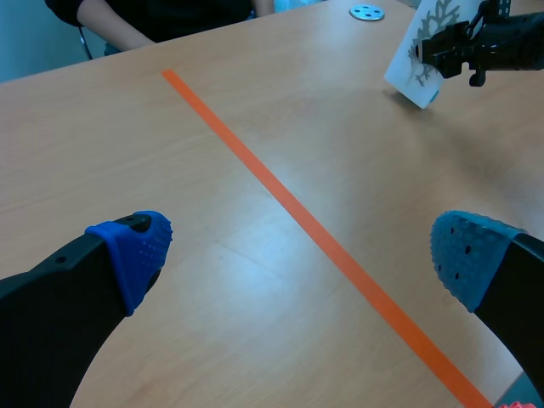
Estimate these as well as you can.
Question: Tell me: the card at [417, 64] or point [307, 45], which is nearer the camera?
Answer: the card at [417, 64]

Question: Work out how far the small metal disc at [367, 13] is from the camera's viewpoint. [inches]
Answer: approximately 27.4 inches

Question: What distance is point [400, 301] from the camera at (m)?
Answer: approximately 0.316 meters

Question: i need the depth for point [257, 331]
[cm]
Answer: approximately 29.2 centimeters

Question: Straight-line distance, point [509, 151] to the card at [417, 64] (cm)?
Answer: approximately 17.5 centimeters

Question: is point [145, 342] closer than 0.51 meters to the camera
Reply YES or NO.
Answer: YES

